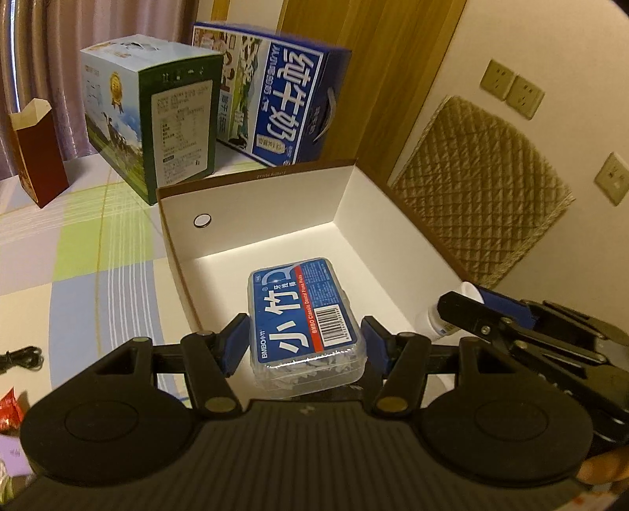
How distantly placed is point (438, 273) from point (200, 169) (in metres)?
0.362

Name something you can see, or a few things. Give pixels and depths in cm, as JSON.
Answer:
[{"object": "open white box", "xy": [256, 189], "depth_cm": 30.4}, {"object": "floss-pick case", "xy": [305, 315], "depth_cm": 14.2}]

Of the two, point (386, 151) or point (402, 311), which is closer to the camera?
point (402, 311)

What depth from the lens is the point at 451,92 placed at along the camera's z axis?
25.77 inches

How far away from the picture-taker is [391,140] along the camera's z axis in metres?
0.811

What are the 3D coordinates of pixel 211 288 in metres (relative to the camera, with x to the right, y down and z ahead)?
(-0.107, 0.044, 0.316)

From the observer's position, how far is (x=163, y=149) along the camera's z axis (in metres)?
0.333

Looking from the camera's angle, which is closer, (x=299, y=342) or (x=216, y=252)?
(x=299, y=342)

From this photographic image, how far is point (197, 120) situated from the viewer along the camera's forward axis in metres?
0.349

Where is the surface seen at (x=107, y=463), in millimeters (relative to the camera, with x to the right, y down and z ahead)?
(-38, 40, 34)

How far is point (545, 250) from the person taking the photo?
0.544 metres

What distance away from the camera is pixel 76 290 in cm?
26.5

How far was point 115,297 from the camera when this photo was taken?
0.911 feet

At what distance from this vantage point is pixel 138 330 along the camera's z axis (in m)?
0.264

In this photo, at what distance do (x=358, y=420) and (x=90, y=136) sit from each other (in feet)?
2.035

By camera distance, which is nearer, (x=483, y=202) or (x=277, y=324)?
(x=277, y=324)

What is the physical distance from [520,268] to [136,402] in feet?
2.695

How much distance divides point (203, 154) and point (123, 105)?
5.89 inches
